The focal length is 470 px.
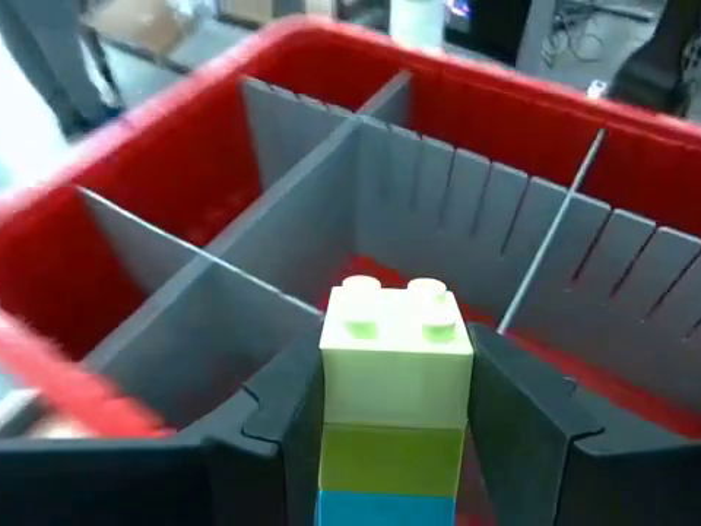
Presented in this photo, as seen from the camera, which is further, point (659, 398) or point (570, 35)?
point (570, 35)

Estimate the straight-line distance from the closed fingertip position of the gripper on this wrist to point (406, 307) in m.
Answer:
0.010

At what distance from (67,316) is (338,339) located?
1.155ft

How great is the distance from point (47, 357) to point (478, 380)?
0.266m

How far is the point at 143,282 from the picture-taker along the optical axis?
40.7 cm

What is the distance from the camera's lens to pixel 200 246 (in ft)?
1.589

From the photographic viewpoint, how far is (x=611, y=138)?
0.388m

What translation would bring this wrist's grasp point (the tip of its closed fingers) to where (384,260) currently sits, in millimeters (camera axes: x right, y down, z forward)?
(26, -22, 410)

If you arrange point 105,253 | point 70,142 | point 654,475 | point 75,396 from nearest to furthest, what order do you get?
point 654,475
point 75,396
point 105,253
point 70,142

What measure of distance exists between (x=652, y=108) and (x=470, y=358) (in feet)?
2.020

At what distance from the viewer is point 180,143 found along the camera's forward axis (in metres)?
0.413

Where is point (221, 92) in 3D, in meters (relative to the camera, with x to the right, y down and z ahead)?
(-0.117, -0.154, 0.429)

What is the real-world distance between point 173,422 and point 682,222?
44.4 centimetres

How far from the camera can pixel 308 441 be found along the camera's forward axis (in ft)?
0.250

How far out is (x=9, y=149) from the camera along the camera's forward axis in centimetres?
204.8

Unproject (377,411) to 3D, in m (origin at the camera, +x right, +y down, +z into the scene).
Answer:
(0.006, 0.031, 0.098)

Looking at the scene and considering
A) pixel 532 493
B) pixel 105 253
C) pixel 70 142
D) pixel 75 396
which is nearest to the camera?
pixel 532 493

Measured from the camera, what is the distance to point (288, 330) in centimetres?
33.6

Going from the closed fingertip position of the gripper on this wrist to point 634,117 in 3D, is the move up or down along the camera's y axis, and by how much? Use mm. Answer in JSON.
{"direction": "up", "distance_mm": 136}

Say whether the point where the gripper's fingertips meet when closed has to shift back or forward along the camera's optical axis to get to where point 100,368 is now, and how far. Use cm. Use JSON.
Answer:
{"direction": "forward", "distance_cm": 15.9}

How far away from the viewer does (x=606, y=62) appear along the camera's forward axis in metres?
2.251

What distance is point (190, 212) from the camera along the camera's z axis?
45.4cm

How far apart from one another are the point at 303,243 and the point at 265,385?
34.4cm

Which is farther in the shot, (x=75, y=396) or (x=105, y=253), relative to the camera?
(x=105, y=253)

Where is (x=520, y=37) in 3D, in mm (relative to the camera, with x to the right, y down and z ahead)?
(778, -1032, 2151)

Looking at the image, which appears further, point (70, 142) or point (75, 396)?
point (70, 142)

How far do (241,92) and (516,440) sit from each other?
0.437 m
